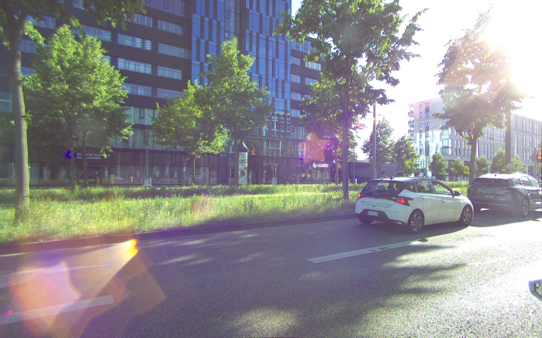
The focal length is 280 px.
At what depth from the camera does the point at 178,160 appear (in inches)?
1702

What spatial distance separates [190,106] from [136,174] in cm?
1634

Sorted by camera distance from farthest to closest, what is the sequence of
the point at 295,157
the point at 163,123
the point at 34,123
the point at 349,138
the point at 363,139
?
1. the point at 295,157
2. the point at 363,139
3. the point at 163,123
4. the point at 349,138
5. the point at 34,123

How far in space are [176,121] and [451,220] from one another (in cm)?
2777

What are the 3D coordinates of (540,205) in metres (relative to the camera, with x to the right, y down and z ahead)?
(11.59, 1.42, 12.07)

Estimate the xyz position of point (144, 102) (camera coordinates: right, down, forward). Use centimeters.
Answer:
(-1862, -952, 4031)

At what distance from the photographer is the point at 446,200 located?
8027mm

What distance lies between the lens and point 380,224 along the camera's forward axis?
801 centimetres

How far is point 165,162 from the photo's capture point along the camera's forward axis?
42.1 metres

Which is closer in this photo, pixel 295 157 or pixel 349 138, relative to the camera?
pixel 349 138

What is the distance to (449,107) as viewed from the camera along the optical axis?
14.9m

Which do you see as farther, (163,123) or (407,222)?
(163,123)

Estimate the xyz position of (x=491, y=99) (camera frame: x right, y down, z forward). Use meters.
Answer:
(11.11, -3.52, 14.11)

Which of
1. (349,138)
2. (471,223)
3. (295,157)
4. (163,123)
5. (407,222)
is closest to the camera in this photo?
(407,222)

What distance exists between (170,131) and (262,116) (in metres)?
13.0

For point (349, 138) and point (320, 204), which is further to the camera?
point (349, 138)

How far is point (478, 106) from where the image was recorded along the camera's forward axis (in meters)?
14.5

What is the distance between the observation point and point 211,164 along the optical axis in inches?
1787

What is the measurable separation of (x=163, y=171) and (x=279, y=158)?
67.0 ft

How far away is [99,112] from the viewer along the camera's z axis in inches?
661

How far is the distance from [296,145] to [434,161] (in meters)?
27.0

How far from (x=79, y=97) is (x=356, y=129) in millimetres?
21237

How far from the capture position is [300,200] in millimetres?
10505
